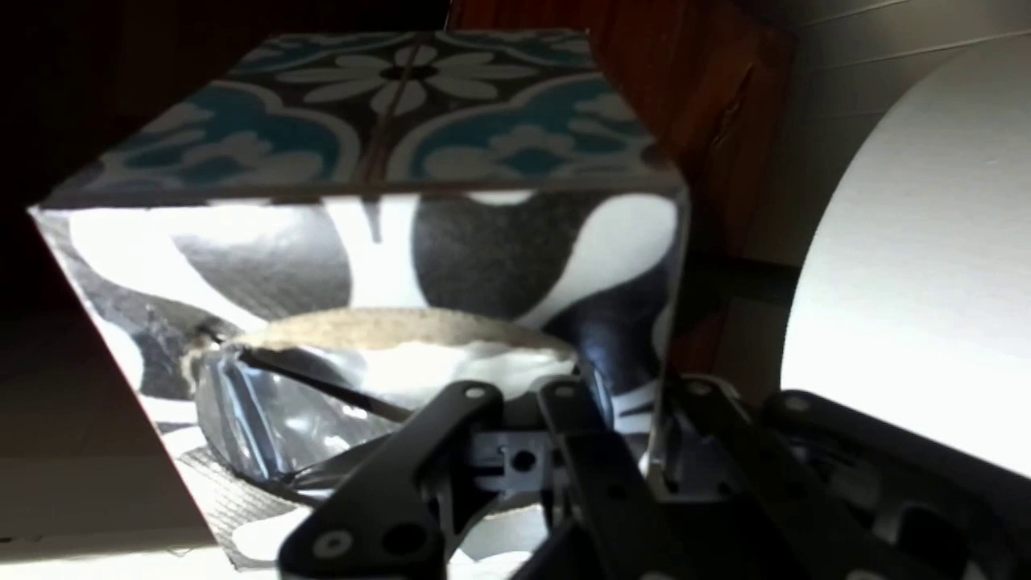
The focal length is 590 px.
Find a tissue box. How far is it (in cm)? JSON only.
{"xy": [399, 204], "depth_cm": 10.2}
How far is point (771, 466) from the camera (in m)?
0.10
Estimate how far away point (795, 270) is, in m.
0.43
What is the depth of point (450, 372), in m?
0.12
